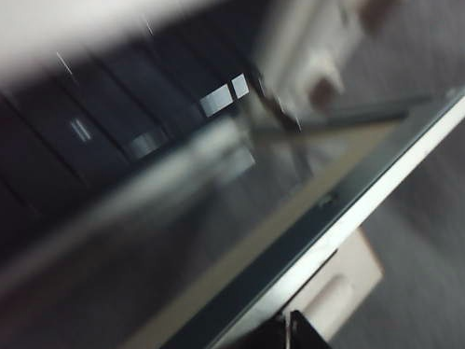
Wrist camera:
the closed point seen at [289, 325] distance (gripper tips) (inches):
1.0
